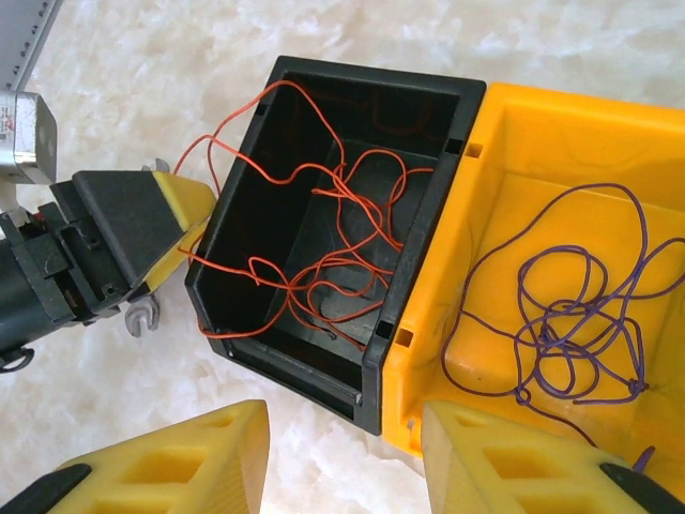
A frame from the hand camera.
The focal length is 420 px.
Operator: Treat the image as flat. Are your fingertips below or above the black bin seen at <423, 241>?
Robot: below
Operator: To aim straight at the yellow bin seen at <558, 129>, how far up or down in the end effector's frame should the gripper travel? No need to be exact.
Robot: up: 4 centimeters
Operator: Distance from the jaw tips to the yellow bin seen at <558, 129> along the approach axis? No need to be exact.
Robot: 13 centimeters
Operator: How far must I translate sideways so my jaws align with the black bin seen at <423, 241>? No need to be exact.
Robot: right: 4 centimeters
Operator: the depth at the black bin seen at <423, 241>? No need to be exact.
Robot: 19 centimeters
